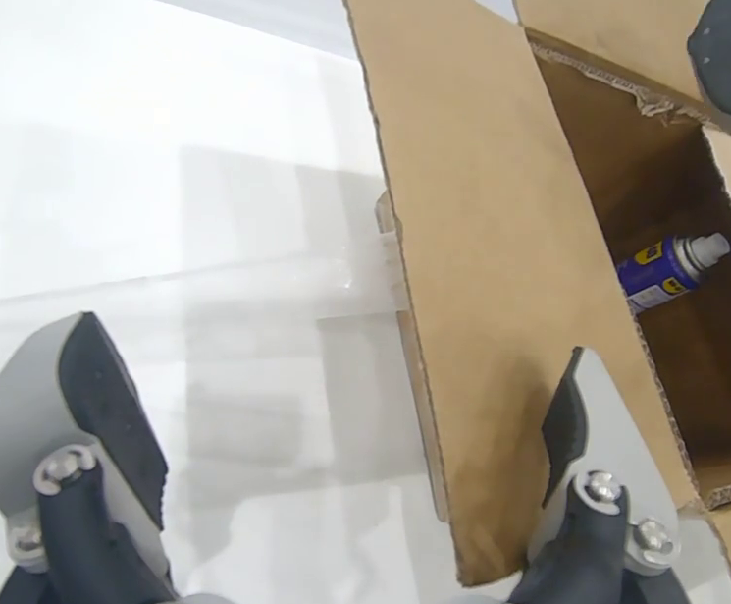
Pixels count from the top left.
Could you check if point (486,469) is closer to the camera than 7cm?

Nope

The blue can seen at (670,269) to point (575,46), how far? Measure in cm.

Roughly 18.3cm

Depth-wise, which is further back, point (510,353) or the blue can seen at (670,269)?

The blue can seen at (670,269)

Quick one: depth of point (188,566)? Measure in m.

Roughly 0.219m

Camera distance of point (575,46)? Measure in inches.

Roughly 10.5in

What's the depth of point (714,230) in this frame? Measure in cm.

Roughly 35.6cm

